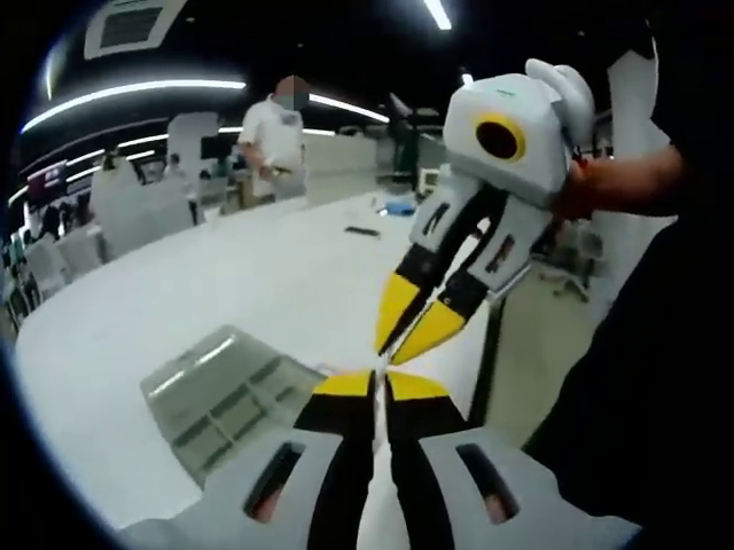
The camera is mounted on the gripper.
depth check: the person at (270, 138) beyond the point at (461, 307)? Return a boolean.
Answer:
true
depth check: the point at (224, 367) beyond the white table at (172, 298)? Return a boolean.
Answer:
false
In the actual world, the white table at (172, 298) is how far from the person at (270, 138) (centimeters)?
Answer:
It's about 112.3 centimeters.
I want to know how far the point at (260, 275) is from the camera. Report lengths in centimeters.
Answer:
It's 47.8 centimeters away.
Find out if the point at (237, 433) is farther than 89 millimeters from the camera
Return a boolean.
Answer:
true
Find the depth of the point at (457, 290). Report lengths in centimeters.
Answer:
Somewhere near 12.9 centimeters.
